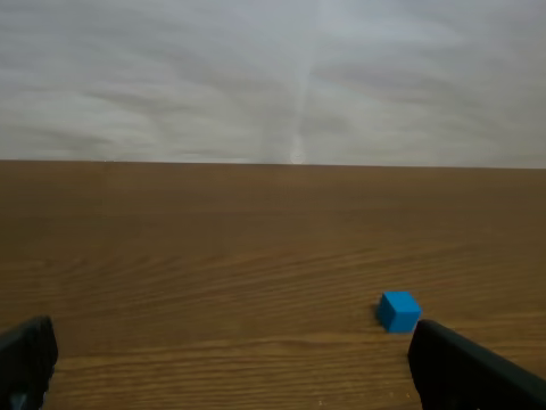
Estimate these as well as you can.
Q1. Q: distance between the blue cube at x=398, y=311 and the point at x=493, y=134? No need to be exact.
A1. 59 cm

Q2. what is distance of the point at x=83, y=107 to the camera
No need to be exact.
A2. 54 cm

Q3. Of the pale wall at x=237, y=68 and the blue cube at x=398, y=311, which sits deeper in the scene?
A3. the pale wall

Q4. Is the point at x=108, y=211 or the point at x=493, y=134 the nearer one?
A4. the point at x=108, y=211

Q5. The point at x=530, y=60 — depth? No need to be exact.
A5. 72 cm

